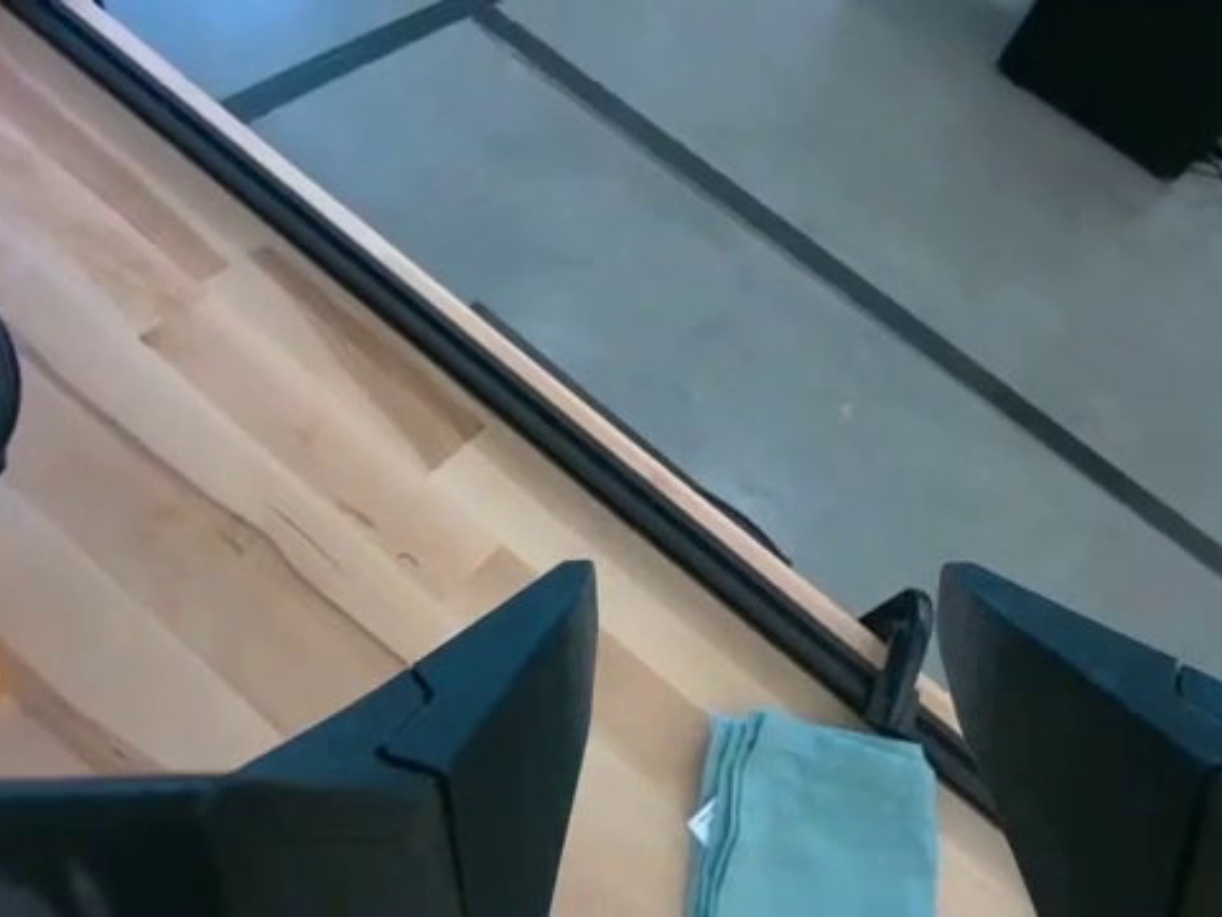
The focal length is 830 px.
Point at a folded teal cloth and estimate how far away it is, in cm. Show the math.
Position in the image: (821, 816)
Edge pixels: (693, 813), (938, 813)
Span in pixels = 938 - 693 = 245 px
True span ≈ 12.3 cm
Distance from the camera = focal length · true span / span in pixels = 830 · 12.3 / 245 = 41.7 cm
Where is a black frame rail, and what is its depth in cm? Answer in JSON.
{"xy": [627, 485], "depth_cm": 45.3}
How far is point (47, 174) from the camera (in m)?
0.463
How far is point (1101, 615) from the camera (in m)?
1.604
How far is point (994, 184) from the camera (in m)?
2.164
